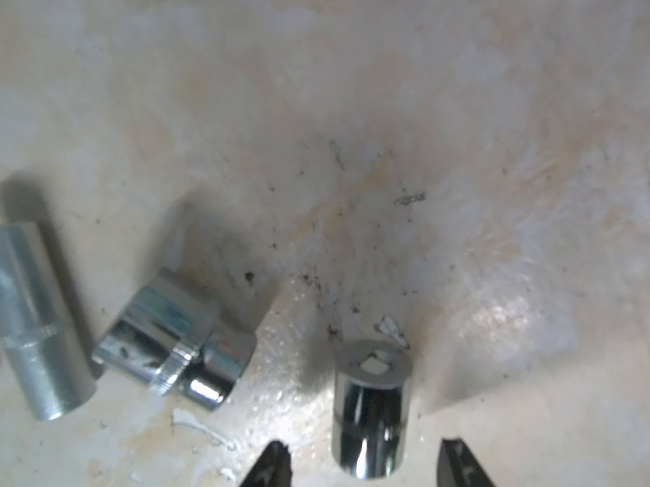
The knurled chrome socket near <179, 345> is how far from the camera in inches?
Answer: 3 inches
The short chrome socket near <372, 407> is how far from the camera in inches?
Answer: 3 inches
The spot at pixel <635, 339> is how far from the camera in inches?
Answer: 4 inches
The spot at pixel <289, 140> is how far from the camera in inches?
Answer: 4 inches
